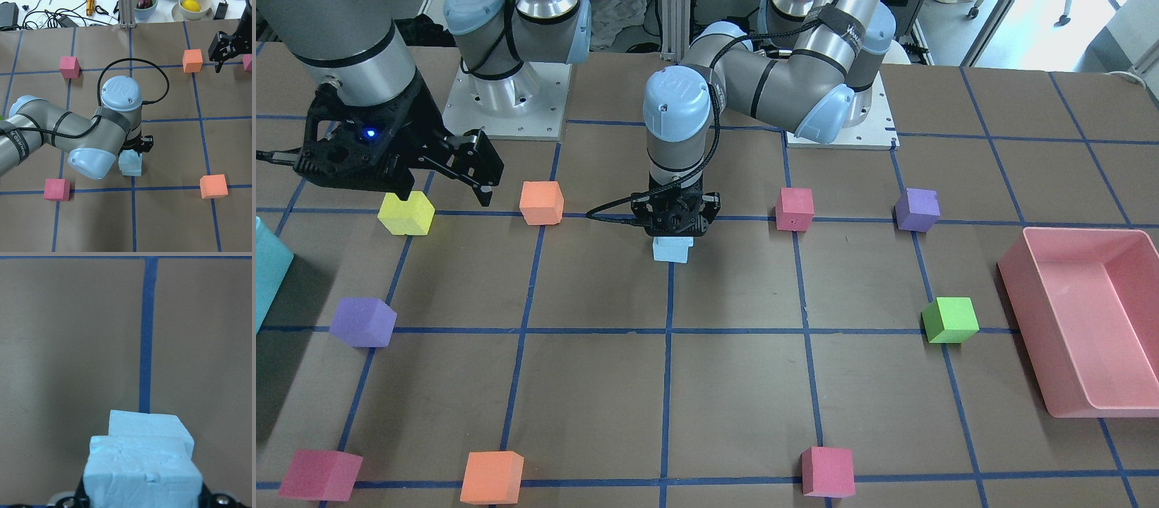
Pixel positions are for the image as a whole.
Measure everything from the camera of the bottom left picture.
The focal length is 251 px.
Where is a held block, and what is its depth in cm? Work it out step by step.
Position in the image: (143, 477)
Edges: (83, 475), (200, 475)
Size in the image = 200 - 83 = 117 px
Physical size: about 5.9 cm
Distance from the camera = focal length * physical size / size in the image = 251 * 5.9 / 117 = 12.7 cm
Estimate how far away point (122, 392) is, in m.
0.23
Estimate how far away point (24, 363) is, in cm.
22.2
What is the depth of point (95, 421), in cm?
23.2
